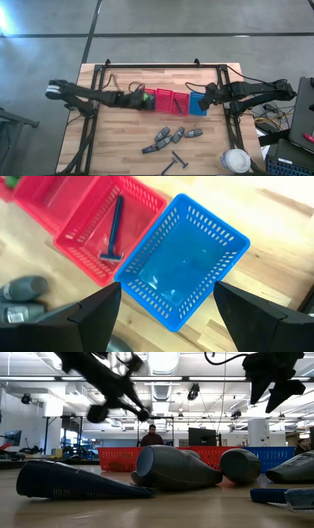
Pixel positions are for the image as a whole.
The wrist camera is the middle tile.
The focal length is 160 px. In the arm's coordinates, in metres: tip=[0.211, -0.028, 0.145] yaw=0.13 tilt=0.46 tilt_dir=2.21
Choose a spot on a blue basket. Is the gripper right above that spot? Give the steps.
Blue basket: pixel (181, 268)
Going straight down, the gripper lands at: (186, 279)
Offset right in the picture ≈ -0.007 m
Offset up in the picture ≈ 0.017 m
Picture right, in the arm's axes = (cos(yaw), sin(yaw)) = (cos(0.13), sin(0.13)) = (0.992, 0.130)
Picture up, in the arm's axes = (-sin(yaw), cos(yaw)) = (-0.130, 0.992)
Move = offset right * picture right + offset up * picture up = -0.007 * (0.992, 0.130) + 0.017 * (-0.130, 0.992) = (-0.009, 0.016) m
Target = tip + move = (0.211, -0.028) + (-0.009, 0.016) = (0.202, -0.012) m
Length of the move = sqrt((-0.009)^2 + 0.016^2) = 0.018 m
Lined up (within 0.02 m)? 0.018 < 0.02, so yes
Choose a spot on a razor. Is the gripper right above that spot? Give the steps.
Razor: pixel (114, 227)
Going straight down, the gripper lands at: (186, 279)
Offset right in the picture ≈ -0.118 m
Offset up in the picture ≈ 0.087 m
Picture right, in the arm's axes = (cos(yaw), sin(yaw)) = (cos(0.13), sin(0.13)) = (0.992, 0.130)
Picture up, in the arm's axes = (-sin(yaw), cos(yaw)) = (-0.130, 0.992)
Move = offset right * picture right + offset up * picture up = -0.118 * (0.992, 0.130) + 0.087 * (-0.130, 0.992) = (-0.128, 0.071) m
Target = tip + move = (0.211, -0.028) + (-0.128, 0.071) = (0.083, 0.043) m
Length of the move = sqrt((-0.128)^2 + 0.071^2) = 0.146 m
Lined up (within 0.02 m)? 0.146 >= 0.02, so no
